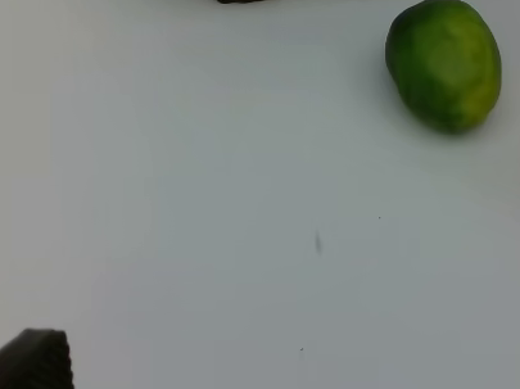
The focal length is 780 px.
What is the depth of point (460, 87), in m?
0.438
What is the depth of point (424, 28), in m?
0.449
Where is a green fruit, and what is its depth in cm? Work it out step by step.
Location: (443, 62)
Endpoints: (416, 5), (476, 124)
Size in the image = sqrt((476 - 416)**2 + (124 - 5)**2) = 133 px
Physical size ~ 7.8 cm
Depth = focal length * physical size / size in the image = 780 * 7.8 / 133 = 45.7 cm
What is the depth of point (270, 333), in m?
0.390
